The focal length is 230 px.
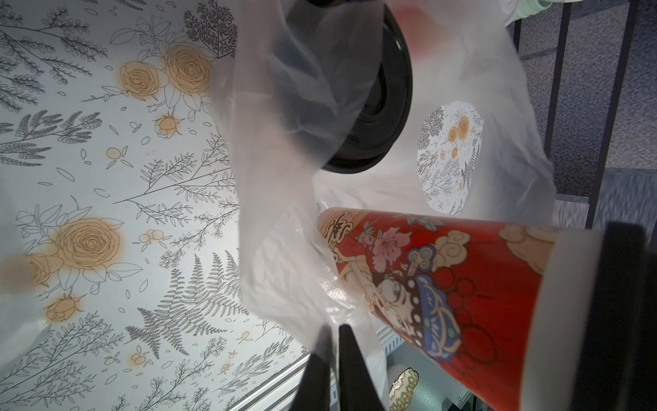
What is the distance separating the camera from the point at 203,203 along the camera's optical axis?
24.8 cm

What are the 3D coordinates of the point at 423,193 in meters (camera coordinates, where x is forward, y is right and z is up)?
(0.464, 0.185, 0.021)

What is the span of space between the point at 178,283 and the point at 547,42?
808mm

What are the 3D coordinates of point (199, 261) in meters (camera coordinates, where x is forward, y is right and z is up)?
(0.256, -0.146, -0.059)

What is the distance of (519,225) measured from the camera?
0.084 m

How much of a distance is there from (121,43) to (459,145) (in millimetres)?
553

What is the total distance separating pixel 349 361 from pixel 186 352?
28.1 centimetres

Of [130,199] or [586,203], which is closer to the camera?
[130,199]

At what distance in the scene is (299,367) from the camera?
1.190ft

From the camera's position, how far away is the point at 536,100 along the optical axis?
0.549 metres

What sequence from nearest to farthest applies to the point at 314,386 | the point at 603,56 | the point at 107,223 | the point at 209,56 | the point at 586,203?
the point at 314,386, the point at 107,223, the point at 209,56, the point at 603,56, the point at 586,203

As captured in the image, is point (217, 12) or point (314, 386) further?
point (217, 12)

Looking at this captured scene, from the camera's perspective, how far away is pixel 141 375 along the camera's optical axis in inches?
9.59

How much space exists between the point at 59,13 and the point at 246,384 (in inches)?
15.79

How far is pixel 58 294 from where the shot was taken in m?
0.198

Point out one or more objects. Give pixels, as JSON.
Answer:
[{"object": "milk tea cup", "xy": [480, 292]}, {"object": "plastic carrier bag", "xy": [277, 232]}]

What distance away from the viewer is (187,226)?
0.799 feet

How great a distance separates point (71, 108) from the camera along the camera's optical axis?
0.184 metres
